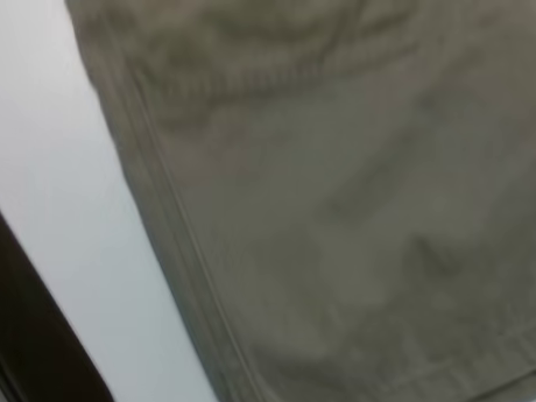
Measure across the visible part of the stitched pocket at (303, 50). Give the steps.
True span ≈ 13.8 cm
Edge pixels: (127, 50), (408, 50)
Span in the image = 408 - 127 = 281 px
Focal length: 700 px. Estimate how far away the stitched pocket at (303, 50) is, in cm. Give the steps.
Distance = focal length * true span / span in the image = 700 * 13.8 / 281 = 34.4 cm
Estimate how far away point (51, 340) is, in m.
0.315
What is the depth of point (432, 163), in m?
0.350
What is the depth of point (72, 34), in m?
0.340
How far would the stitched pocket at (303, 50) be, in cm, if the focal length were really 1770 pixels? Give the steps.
Distance = focal length * true span / span in the image = 1770 * 13.8 / 281 = 86.9 cm
